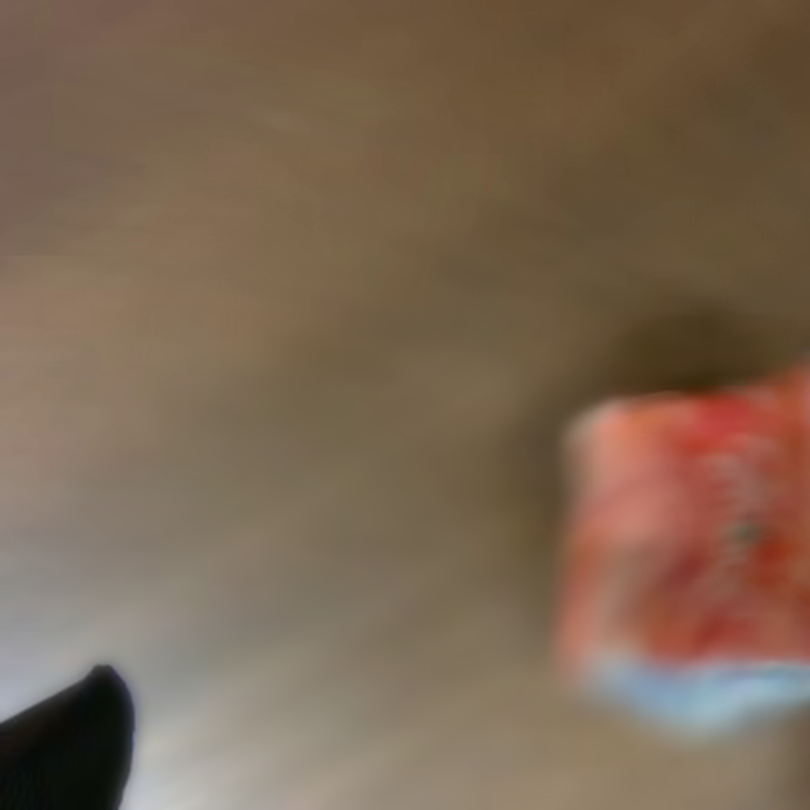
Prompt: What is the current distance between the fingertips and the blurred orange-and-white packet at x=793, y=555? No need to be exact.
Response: The distance from the fingertips to the blurred orange-and-white packet at x=793, y=555 is 80 millimeters.

